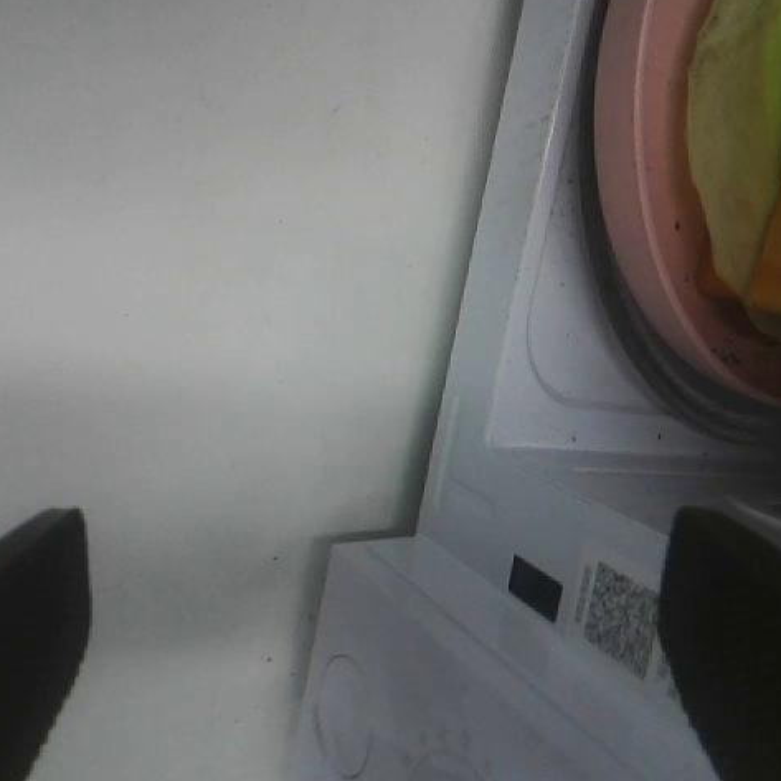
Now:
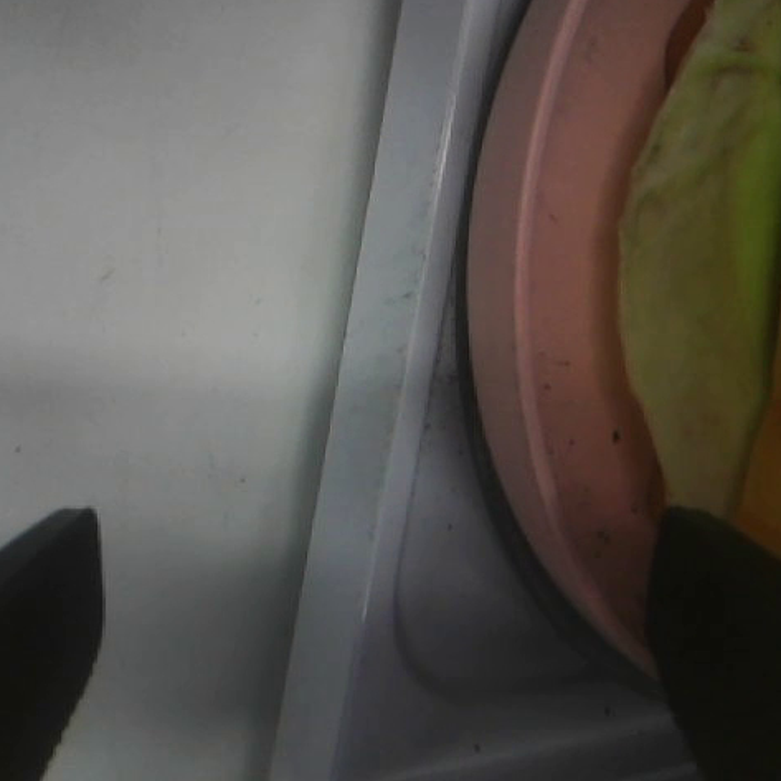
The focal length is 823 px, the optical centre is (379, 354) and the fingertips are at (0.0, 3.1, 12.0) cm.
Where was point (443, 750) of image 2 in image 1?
[552, 436]
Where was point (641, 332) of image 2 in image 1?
[700, 144]
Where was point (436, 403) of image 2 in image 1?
[559, 196]
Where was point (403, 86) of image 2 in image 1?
out of view
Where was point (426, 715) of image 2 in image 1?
[543, 408]
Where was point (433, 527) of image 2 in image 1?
[552, 282]
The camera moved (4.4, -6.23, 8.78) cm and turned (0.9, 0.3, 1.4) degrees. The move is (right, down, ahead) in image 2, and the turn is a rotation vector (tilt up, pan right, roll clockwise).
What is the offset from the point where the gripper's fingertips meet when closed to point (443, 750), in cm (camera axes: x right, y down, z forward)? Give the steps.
Same point in image 1: (552, 436)
Lens distortion: small
Corrected for the turn = (552, 436) rotated by (-0.9, -0.3, -1.4) degrees = (550, 445)
Disparity in y = 445 − 750 = -305 px
Pixels from centre = 445 − 354 = 91 px
Depth = (focal length × move down − pixels from centre × move ahead) / disparity = (823 × (-6.23) − 91 × 8.78) / (-305) = (-5127.29 − 798.98) / (-305) = -5926.27 / (-305) = 19.4 cm
Right of the camera = (x − centre x) × depth / focal length = (443 − 379) × 19.4 / 823 = 1.5 cm
Down from the camera = (y − centre y) × depth / focal length = (750 − 354) × 19.4 / 823 = 9.3 cm
Offset = (right, down, depth) − fingertips = (1.5, 9.3, 19.4) − (0.0, 3.1, 12.0) = (1.5, 6.2, 7.4) cm
Is that point where the fingertips would close? no
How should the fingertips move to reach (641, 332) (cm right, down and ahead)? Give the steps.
Same point in image 1: (700, 144)
Lens distortion: small
Corrected for the turn = (700, 144) rotated by (-0.9, -0.3, -1.4) degrees = (689, 150)
Disparity in y = 150 − 332 = -182 px
Pixels from centre = 150 − 354 = -204 px
Depth = (focal length × move down − pixels from centre × move ahead) / disparity = (823 × (-6.23) − (-204) × 8.78) / (-182) = (-5127.29 − (-1791.12)) / (-182) = -3336.17 / (-182) = 18.3 cm
Right of the camera = (x − centre x) × depth / focal length = (641 − 379) × 18.3 / 823 = 5.8 cm
Down from the camera = (y − centre y) × depth / focal length = (332 − 354) × 18.3 / 823 = -0.5 cm
Offset = (right, down, depth) − fingertips = (5.8, -0.5, 18.3) − (0.0, 3.1, 12.0) = (5.8, -3.6, 6.3) cm
Is that point where the fingertips would close? no
